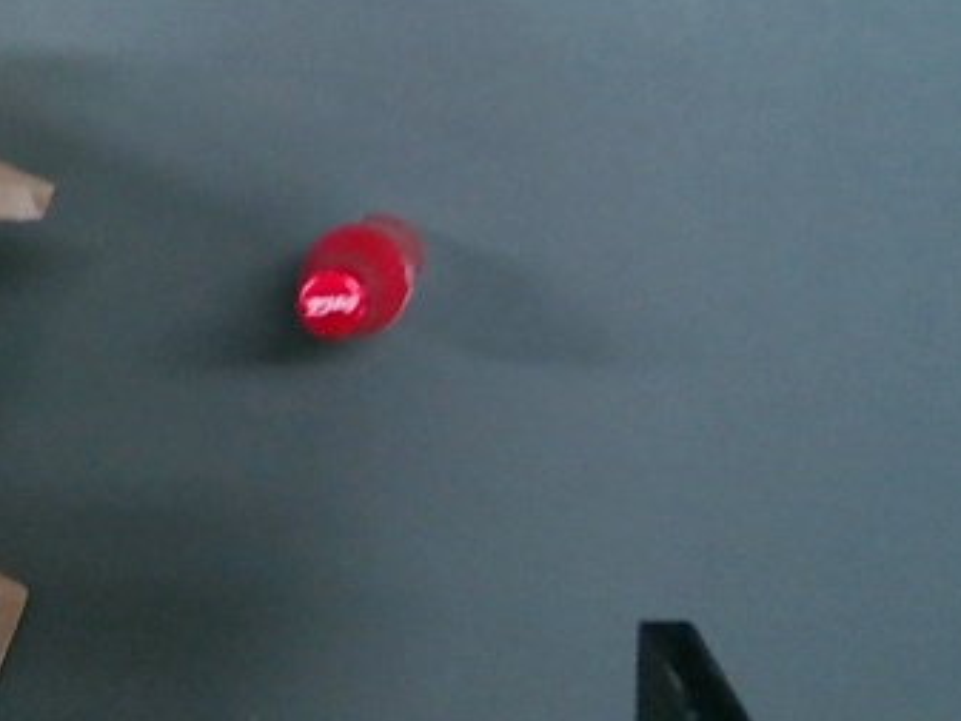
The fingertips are 46.8 cm off the table.
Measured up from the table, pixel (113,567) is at 0.0 cm.
